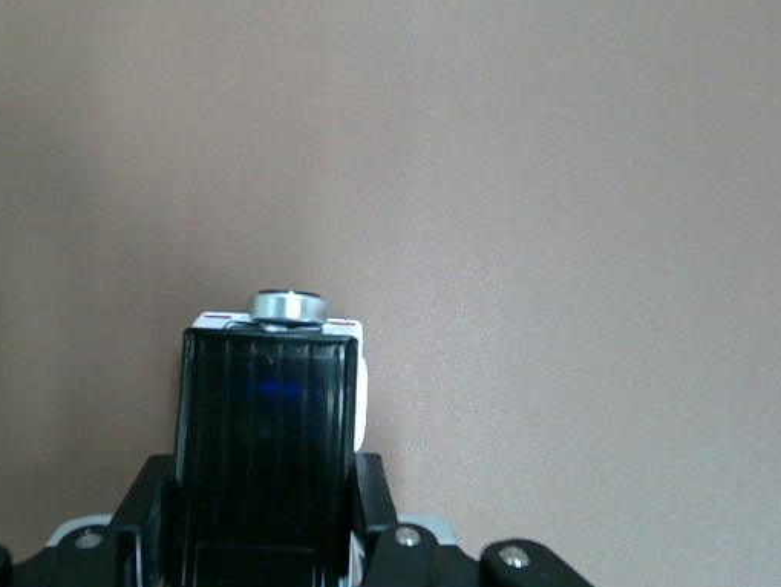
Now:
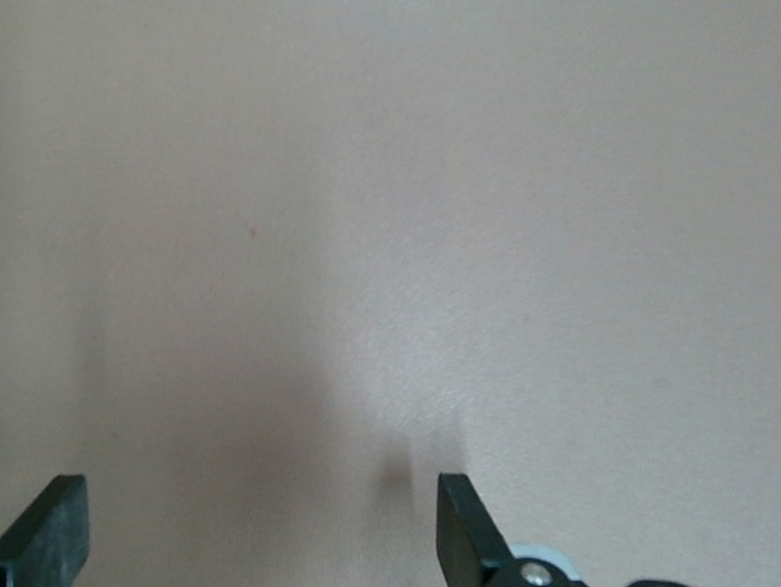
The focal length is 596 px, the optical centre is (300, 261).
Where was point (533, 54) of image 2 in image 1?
out of view
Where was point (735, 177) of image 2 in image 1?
out of view
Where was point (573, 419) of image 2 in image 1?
[665, 11]
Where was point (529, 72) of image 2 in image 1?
out of view
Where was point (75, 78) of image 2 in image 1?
out of view
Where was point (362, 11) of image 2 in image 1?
out of view
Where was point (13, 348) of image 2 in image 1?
out of view
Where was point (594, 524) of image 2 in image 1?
[679, 90]
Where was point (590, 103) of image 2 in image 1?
out of view
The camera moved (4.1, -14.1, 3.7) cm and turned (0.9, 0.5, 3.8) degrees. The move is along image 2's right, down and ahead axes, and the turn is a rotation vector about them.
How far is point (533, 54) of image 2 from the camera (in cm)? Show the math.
Same point in image 1: out of view, so can't triangulate
Depth by eye ≈ 19.6 cm
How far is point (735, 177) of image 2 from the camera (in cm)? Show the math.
Same point in image 1: out of view, so can't triangulate
Depth by eye ≈ 18.9 cm
